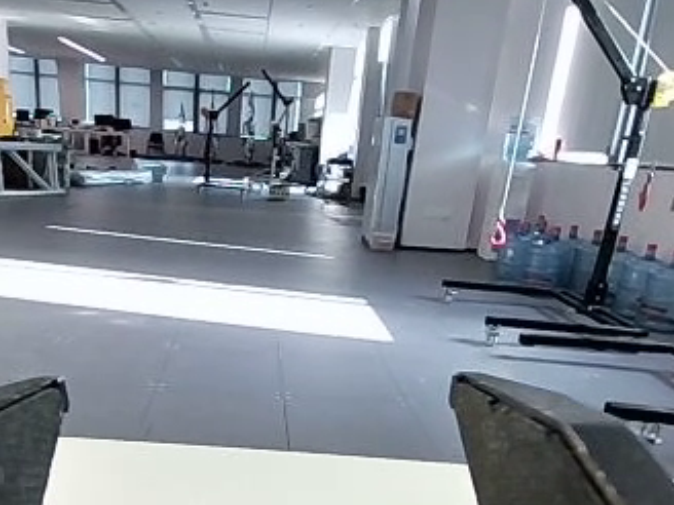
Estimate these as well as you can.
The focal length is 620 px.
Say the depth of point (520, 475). Roughly 80 mm from the viewpoint.
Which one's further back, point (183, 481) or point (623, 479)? I think point (183, 481).
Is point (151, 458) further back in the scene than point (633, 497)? Yes
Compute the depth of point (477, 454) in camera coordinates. 94 mm or so.
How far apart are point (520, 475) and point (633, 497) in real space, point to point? Close to 18 mm.
